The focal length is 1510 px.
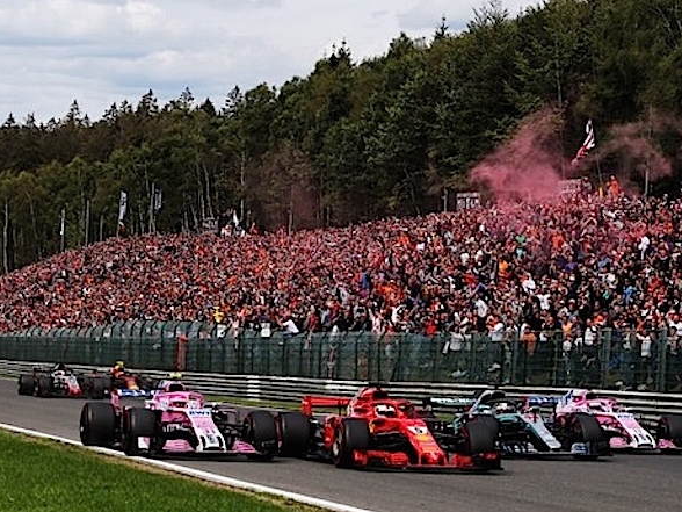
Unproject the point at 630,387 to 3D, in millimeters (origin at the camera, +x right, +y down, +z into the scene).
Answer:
(5382, 2438, 28002)

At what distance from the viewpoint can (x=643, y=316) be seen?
95.3 ft

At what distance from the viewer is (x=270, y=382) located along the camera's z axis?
41525mm

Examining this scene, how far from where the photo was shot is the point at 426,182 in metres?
76.5

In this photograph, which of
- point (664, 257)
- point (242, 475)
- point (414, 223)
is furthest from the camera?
point (414, 223)

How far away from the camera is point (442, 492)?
54.2 ft

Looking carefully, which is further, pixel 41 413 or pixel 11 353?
pixel 11 353

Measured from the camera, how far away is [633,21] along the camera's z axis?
57.7 meters

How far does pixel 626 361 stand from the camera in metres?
28.0

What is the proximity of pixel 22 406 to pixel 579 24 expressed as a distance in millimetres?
37354

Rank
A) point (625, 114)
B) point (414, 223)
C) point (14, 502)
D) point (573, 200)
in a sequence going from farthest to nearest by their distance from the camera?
point (625, 114)
point (414, 223)
point (573, 200)
point (14, 502)

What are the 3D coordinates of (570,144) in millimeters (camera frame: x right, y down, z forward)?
(9374, -4557, 61646)

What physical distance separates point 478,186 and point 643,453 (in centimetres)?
4494

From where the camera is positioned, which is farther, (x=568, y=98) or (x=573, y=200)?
(x=568, y=98)

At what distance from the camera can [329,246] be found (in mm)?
52539

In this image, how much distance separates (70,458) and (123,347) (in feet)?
112

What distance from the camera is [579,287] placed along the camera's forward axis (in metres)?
31.9

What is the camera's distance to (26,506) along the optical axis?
13.9 m

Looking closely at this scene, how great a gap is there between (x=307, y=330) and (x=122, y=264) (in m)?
36.4

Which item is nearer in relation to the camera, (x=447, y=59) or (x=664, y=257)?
(x=664, y=257)

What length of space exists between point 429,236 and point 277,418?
21521 mm

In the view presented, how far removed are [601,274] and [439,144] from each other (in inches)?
1641

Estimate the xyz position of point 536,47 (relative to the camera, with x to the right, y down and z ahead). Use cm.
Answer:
(834, -891, 6428)
